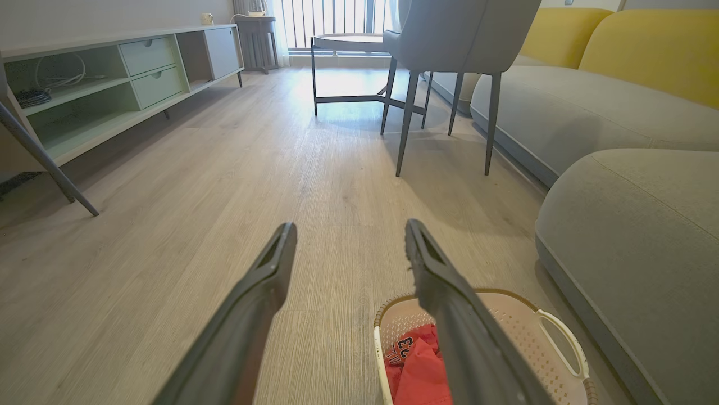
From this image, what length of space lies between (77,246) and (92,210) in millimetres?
171

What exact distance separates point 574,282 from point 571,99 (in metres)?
0.755

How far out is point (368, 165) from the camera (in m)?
1.250

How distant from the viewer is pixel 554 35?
1.828 m

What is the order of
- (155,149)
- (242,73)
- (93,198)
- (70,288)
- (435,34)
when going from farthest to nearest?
1. (242,73)
2. (155,149)
3. (93,198)
4. (435,34)
5. (70,288)

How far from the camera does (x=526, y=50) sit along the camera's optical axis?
2.070m

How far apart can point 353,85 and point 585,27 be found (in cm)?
172.1

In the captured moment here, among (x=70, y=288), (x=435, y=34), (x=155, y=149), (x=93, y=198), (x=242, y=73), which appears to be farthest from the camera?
(x=242, y=73)

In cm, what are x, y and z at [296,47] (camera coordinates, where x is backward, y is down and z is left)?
(-366.2, -193.8, 82.0)

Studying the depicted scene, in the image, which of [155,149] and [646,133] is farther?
[155,149]

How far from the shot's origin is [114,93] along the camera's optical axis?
1.298m

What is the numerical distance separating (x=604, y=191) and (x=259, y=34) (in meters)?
3.332

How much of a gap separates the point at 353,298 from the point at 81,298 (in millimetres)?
694

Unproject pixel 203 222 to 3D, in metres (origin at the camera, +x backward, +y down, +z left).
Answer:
(-0.916, 0.105, 0.522)

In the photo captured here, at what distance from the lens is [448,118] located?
1.780 metres

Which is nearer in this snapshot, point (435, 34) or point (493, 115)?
point (435, 34)

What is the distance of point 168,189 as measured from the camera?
1083mm

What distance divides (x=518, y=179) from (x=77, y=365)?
1.463 meters

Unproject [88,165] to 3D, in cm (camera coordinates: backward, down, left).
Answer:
(-125.4, -12.1, 128.4)

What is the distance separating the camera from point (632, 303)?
42.9 centimetres

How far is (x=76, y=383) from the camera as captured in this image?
1.617ft

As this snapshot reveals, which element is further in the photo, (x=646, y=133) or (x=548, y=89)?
(x=548, y=89)

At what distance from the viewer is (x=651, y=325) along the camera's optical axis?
15.59 inches
